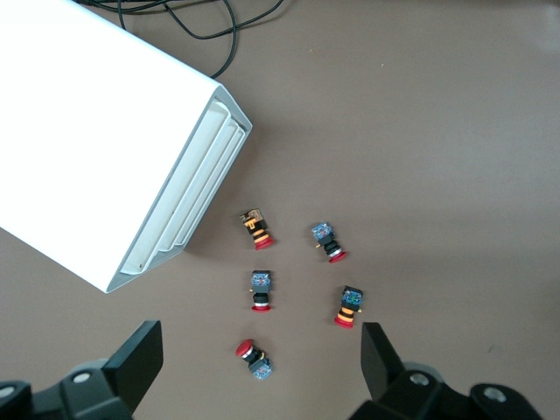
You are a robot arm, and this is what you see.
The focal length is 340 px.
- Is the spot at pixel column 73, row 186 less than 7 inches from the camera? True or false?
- false
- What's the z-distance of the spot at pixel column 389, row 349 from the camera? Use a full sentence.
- In this image, the depth of the spot at pixel column 389, row 349 is roughly 4.9 inches.
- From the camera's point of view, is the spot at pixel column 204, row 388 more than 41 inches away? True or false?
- false
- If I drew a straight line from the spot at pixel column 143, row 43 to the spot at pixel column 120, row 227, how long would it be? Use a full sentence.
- Taking depth into account, the spot at pixel column 143, row 43 and the spot at pixel column 120, row 227 are 8.3 inches apart.
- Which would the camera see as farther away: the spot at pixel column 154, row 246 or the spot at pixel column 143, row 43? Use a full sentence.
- Looking at the spot at pixel column 154, row 246 and the spot at pixel column 143, row 43, the one further back is the spot at pixel column 154, row 246.
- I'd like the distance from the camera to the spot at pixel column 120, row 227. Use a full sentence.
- The spot at pixel column 120, row 227 is at a depth of 15.3 inches.
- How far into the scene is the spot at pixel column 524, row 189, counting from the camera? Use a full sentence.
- From the lens, the spot at pixel column 524, row 189 is about 25.6 inches away.
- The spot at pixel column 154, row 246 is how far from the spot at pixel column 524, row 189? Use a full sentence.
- The spot at pixel column 524, row 189 and the spot at pixel column 154, row 246 are 26.6 inches apart.
